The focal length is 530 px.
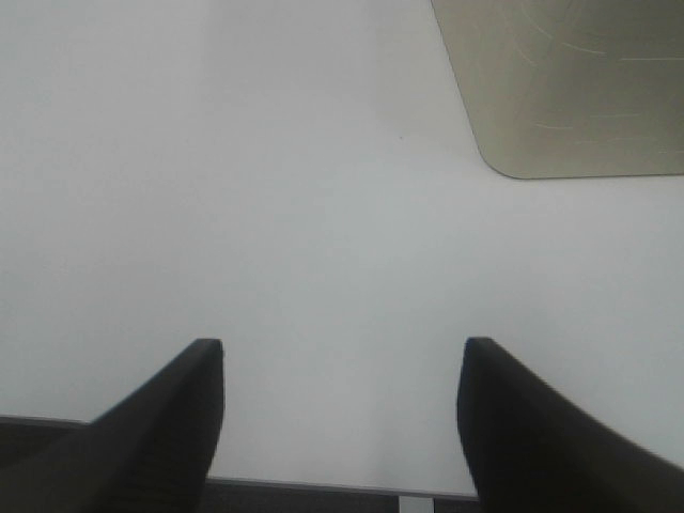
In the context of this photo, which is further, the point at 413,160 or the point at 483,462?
the point at 413,160

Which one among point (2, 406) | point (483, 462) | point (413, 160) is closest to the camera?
point (483, 462)

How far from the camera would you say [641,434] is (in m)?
0.326

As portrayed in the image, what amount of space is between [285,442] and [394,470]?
64 mm

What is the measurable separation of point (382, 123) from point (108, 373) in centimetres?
28.2

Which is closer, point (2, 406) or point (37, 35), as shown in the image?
point (2, 406)

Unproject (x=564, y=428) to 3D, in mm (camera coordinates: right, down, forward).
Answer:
(34, 29, 82)

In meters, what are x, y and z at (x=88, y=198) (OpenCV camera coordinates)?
(-0.183, -0.029, 0.388)

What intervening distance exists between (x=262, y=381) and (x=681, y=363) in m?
0.272

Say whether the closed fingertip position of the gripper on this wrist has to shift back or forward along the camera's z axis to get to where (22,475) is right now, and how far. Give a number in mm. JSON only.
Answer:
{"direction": "back", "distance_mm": 52}

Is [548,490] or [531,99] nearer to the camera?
[548,490]

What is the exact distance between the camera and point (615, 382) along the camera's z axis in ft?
1.126

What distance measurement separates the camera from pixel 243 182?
1.342 feet

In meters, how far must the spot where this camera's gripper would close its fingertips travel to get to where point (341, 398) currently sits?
0.215

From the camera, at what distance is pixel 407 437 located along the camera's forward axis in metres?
0.315

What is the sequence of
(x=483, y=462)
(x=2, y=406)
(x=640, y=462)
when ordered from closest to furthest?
(x=640, y=462)
(x=483, y=462)
(x=2, y=406)

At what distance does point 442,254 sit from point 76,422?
25.6 cm

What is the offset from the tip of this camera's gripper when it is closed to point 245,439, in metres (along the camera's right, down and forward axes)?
(-0.056, 0.085, 0.188)

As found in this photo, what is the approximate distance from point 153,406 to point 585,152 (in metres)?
0.394

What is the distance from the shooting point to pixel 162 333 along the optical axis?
0.338 meters

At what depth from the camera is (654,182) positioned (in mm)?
440

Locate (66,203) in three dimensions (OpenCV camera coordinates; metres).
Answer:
(-0.196, -0.025, 0.385)

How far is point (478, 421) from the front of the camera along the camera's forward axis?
0.108 meters

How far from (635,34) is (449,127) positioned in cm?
16.7

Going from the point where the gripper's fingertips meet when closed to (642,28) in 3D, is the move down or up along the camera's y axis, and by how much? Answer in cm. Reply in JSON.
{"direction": "up", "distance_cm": 15.1}

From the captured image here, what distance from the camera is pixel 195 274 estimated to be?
0.363 metres

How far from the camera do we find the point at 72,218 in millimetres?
378
